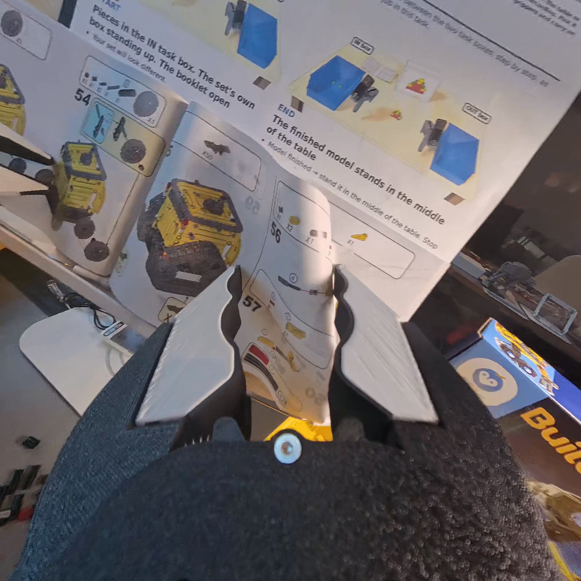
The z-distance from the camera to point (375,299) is 10 centimeters.
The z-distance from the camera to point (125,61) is 15 centimeters.
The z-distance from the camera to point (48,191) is 17 centimeters.
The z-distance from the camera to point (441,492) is 5 centimeters.
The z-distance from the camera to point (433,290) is 204 centimeters.
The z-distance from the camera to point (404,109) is 13 centimeters.
